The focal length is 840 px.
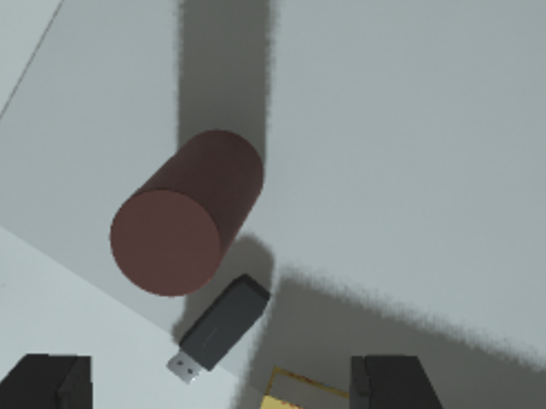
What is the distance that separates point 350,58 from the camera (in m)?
0.303

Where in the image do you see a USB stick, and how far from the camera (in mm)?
(219, 328), 337 mm

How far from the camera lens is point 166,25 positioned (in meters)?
0.311

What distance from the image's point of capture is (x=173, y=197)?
25.3 cm

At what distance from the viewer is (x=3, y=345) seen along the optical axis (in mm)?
369

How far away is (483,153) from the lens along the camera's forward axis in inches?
12.08

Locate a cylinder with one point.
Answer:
(186, 215)

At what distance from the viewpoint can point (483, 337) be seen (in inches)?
13.01
